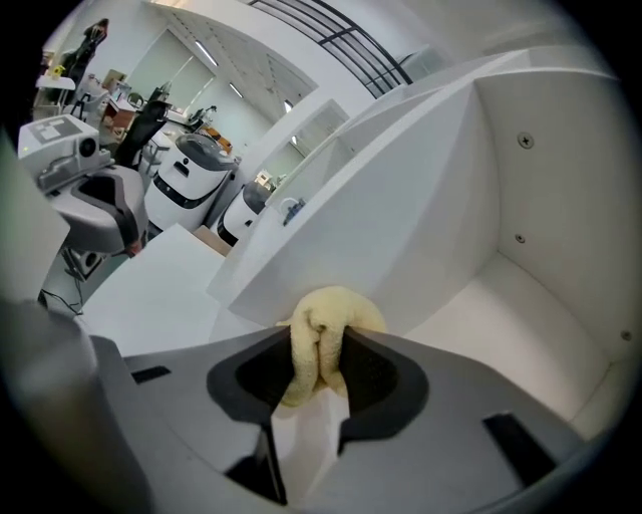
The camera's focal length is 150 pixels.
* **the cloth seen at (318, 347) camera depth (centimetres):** 8.4
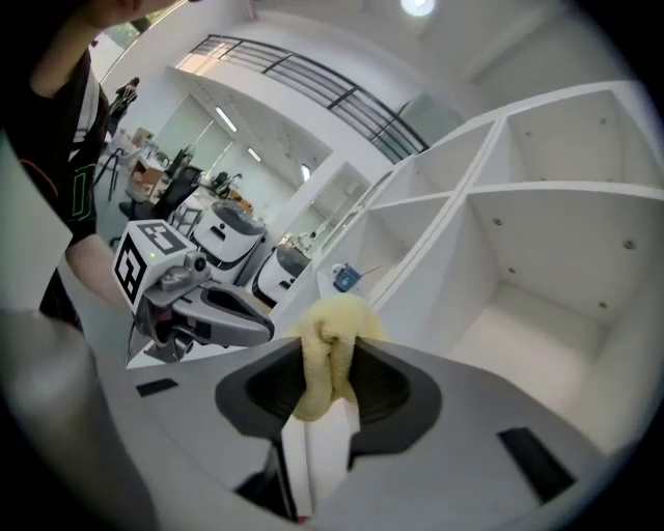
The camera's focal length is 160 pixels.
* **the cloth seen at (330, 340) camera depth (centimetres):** 9.0
